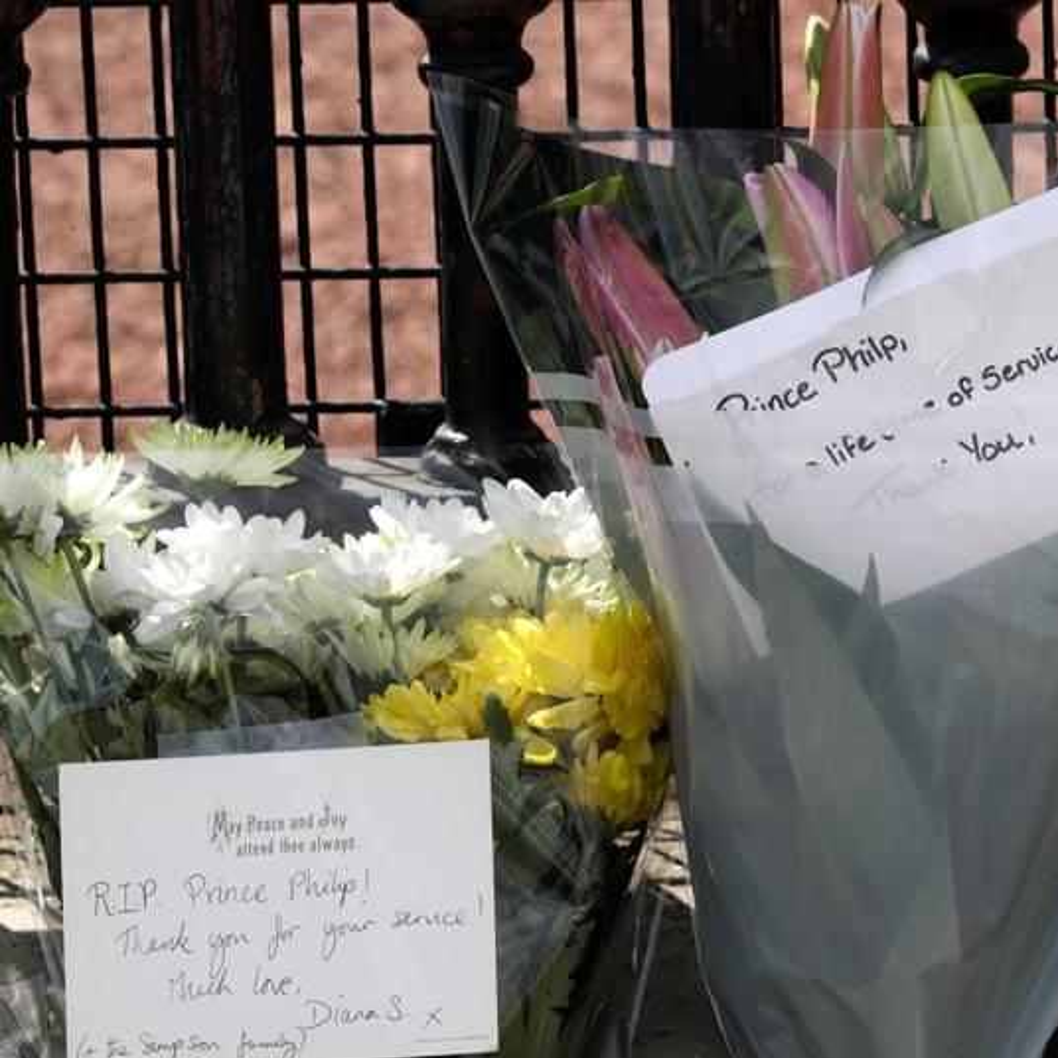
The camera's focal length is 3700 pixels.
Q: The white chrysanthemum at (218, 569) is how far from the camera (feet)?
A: about 4.2 feet
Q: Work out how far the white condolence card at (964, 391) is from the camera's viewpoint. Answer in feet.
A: about 4.2 feet
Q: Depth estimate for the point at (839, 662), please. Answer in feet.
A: about 4.1 feet
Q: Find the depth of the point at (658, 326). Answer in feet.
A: about 4.3 feet
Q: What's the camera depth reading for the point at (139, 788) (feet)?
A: about 4.2 feet
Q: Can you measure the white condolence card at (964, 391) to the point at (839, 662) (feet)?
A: about 0.3 feet
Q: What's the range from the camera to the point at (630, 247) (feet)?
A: about 4.3 feet
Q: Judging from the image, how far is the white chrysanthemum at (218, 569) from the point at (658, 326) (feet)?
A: about 0.6 feet
